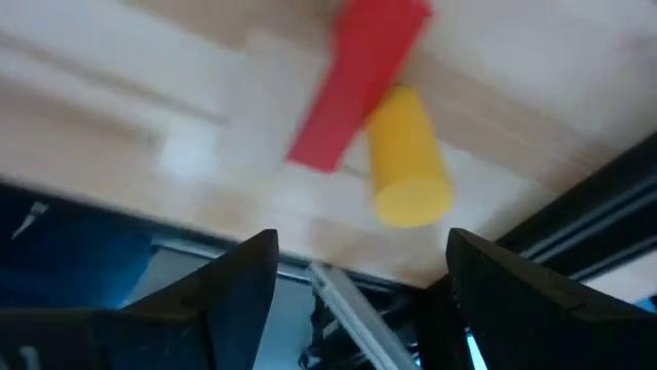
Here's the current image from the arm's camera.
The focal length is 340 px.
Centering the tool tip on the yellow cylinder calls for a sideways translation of 0.7 inches to the right.
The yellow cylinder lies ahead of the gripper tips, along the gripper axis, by 1.0 inches.
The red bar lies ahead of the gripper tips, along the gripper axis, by 2.1 inches.
